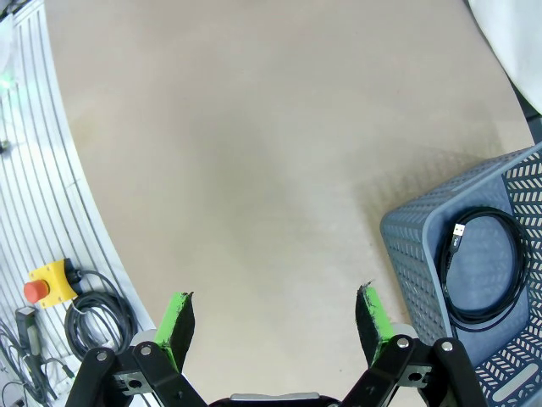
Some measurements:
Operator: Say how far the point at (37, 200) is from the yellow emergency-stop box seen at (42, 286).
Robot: Approx. 177 millimeters.
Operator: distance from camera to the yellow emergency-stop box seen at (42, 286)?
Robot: Approx. 410 millimeters.
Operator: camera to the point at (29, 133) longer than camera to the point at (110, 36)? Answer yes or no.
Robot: Yes.
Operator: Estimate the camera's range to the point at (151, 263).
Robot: Approx. 339 millimeters.
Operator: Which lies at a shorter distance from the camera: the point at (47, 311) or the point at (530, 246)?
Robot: The point at (530, 246).
